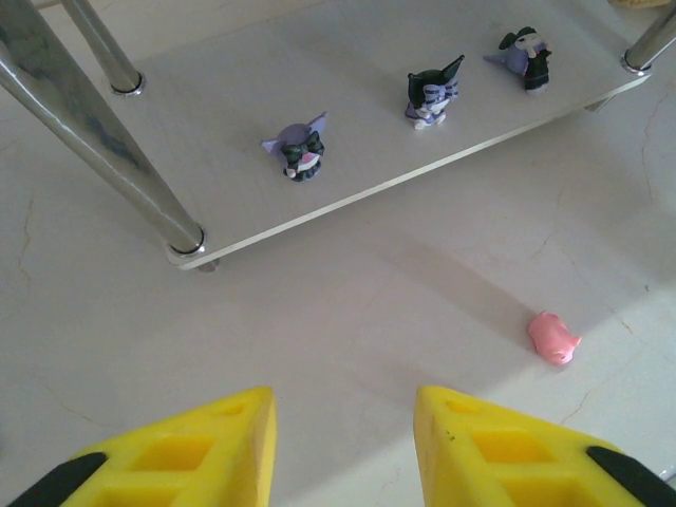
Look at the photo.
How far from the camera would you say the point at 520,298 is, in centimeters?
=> 40.1
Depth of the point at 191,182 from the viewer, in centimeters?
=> 34.3
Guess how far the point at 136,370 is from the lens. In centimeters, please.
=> 35.9
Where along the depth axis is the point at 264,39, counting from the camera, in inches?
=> 15.4
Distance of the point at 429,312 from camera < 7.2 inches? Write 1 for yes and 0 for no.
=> 0
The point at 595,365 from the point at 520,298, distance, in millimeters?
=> 91
